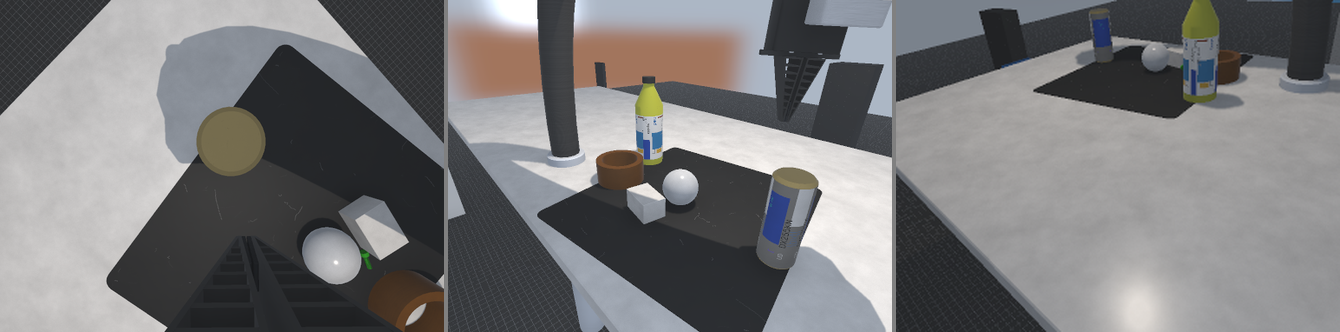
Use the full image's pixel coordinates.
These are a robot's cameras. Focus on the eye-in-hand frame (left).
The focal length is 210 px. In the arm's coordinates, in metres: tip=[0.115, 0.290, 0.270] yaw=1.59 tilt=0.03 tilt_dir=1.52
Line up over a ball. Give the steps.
Ball: at (332, 255)
Going straight down, the gripper lands at: (228, 186)
Gap right in the image ≈ 0.115 m
Gap up in the image ≈ -0.071 m
Image right, in the arm's axes = (cos(yaw), sin(yaw)) = (cos(1.59), sin(1.59)) = (-0.019, 1.000)
Image up, in the arm's axes = (-sin(yaw), cos(yaw)) = (-1.000, -0.019)
Move = gap right × image right + gap up × image up = 0.115 × (-0.019, 1.000) + (-0.071) × (-1.000, -0.019) = (0.069, 0.116) m
Goal = tip + move = (0.115, 0.290) + (0.069, 0.116) = (0.184, 0.406) m
Length of the move = √(0.069² + 0.116²) = 0.135 m
Already lined up (within 0.02 m)? 0.135 ≥ 0.02, so no
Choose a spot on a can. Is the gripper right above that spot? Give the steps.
Can: at (230, 141)
Going straight down, the gripper lands at: (228, 186)
Gap right in the image ≈ -0.004 m
Gap up in the image ≈ 0.057 m
Image right, in the arm's axes = (cos(yaw), sin(yaw)) = (cos(1.59), sin(1.59)) = (-0.019, 1.000)
Image up, in the arm's axes = (-sin(yaw), cos(yaw)) = (-1.000, -0.019)
Move = gap right × image right + gap up × image up = -0.004 × (-0.019, 1.000) + 0.057 × (-1.000, -0.019) = (-0.057, -0.005) m
Goal = tip + move = (0.115, 0.290) + (-0.057, -0.005) = (0.058, 0.285) m
Length of the move = √((-0.057)² + (-0.005)²) = 0.057 m
Lined up (within 0.02 m)? 0.057 ≥ 0.02, so no
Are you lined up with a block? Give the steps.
Block: at (373, 226)
Going straight down, the gripper lands at: (228, 186)
Gap right in the image ≈ 0.179 m
Gap up in the image ≈ -0.047 m
Image right, in the arm's axes = (cos(yaw), sin(yaw)) = (cos(1.59), sin(1.59)) = (-0.019, 1.000)
Image up, in the arm's axes = (-sin(yaw), cos(yaw)) = (-1.000, -0.019)
Move = gap right × image right + gap up × image up = 0.179 × (-0.019, 1.000) + (-0.047) × (-1.000, -0.019) = (0.044, 0.180) m
Goal = tip + move = (0.115, 0.290) + (0.044, 0.180) = (0.159, 0.470) m
Length of the move = √(0.044² + 0.180²) = 0.185 m
Lined up (within 0.02 m)? 0.185 ≥ 0.02, so no
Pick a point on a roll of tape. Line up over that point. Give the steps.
Roll of tape: at (405, 298)
Going straight down, the gripper lands at: (228, 186)
Gap right in the image ≈ 0.220 m
Gap up in the image ≈ -0.140 m
Image right, in the arm's axes = (cos(yaw), sin(yaw)) = (cos(1.59), sin(1.59)) = (-0.019, 1.000)
Image up, in the arm's axes = (-sin(yaw), cos(yaw)) = (-1.000, -0.019)
Move = gap right × image right + gap up × image up = 0.220 × (-0.019, 1.000) + (-0.140) × (-1.000, -0.019) = (0.136, 0.223) m
Goal = tip + move = (0.115, 0.290) + (0.136, 0.223) = (0.251, 0.513) m
Length of the move = √(0.136² + 0.223²) = 0.261 m
Already lined up (within 0.02 m)? 0.261 ≥ 0.02, so no
